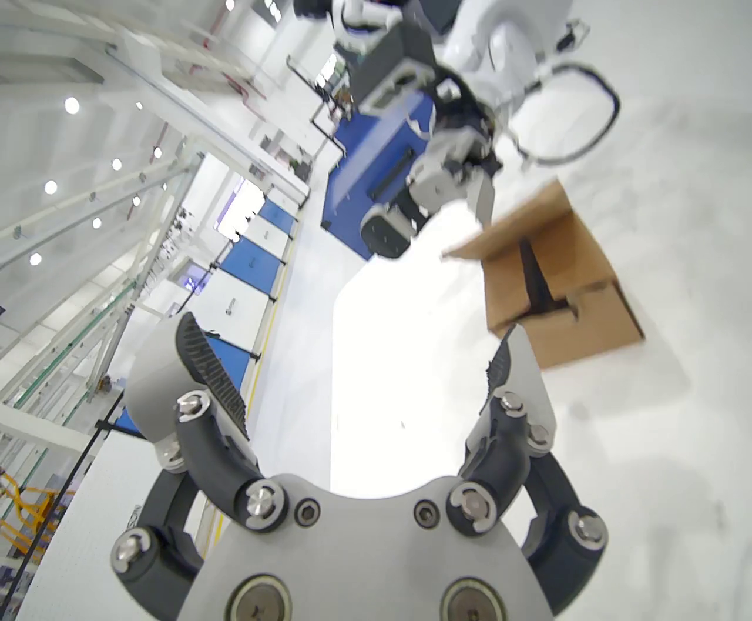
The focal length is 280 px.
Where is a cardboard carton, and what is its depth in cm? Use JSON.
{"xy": [549, 277], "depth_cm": 19.5}
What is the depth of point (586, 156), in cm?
32.3
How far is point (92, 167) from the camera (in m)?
5.41
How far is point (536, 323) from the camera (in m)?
0.20
